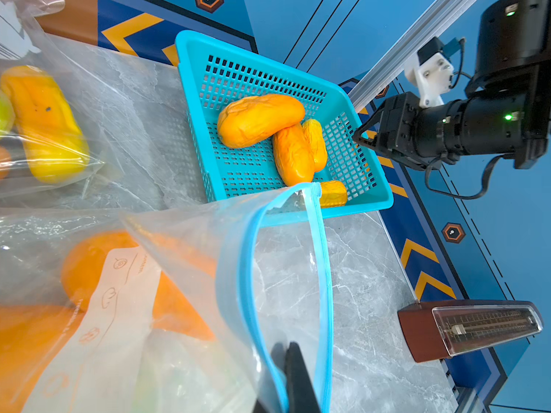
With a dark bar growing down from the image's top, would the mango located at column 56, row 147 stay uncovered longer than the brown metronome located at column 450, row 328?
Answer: no
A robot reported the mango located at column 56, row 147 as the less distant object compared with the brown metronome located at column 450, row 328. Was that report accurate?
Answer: yes
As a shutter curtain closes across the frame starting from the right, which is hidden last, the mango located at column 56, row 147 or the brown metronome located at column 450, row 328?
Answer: the mango
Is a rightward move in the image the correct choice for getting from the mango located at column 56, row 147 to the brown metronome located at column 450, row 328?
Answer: yes
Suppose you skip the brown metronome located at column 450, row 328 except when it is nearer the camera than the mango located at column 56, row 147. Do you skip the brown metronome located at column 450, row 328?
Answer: yes
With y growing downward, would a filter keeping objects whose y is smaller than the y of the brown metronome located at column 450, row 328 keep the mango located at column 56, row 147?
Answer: yes
